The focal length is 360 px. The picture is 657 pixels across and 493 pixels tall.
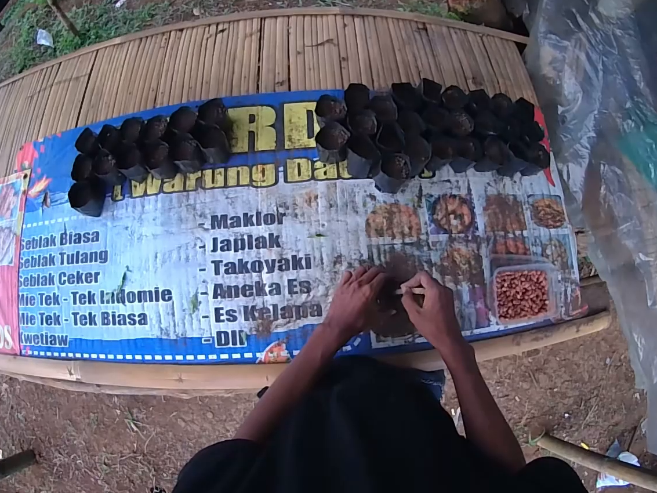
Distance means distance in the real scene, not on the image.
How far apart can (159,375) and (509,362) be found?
4.792ft

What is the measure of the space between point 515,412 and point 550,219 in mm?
1165

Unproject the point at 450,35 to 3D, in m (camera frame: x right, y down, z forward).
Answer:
(0.327, -0.592, 0.822)

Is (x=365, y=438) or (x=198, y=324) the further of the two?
(x=198, y=324)

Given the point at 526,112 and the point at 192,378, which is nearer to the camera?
the point at 192,378

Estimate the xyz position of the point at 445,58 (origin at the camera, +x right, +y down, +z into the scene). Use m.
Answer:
(0.296, -0.493, 0.796)

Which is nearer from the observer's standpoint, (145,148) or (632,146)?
(145,148)

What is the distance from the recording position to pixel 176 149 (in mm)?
646

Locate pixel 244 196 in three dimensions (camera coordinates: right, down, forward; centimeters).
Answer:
(-16.8, -10.0, 69.3)

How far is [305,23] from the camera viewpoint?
0.792m

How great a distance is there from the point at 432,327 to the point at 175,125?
0.601m

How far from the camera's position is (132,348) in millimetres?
621

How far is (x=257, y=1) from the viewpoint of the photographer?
6.432 ft

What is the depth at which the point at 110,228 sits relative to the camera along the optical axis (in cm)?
66.9

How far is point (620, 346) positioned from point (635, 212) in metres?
1.229

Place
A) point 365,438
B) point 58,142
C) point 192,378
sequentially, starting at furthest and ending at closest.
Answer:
1. point 58,142
2. point 192,378
3. point 365,438

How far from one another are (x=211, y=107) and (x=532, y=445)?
1.885 metres

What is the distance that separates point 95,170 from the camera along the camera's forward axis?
63.5 cm

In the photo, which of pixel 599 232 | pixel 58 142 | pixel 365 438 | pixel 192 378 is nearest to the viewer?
pixel 365 438

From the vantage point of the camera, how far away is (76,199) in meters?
0.643

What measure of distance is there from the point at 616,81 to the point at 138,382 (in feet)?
4.688

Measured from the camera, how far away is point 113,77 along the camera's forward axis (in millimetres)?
743

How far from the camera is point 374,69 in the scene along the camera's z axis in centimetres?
76.9
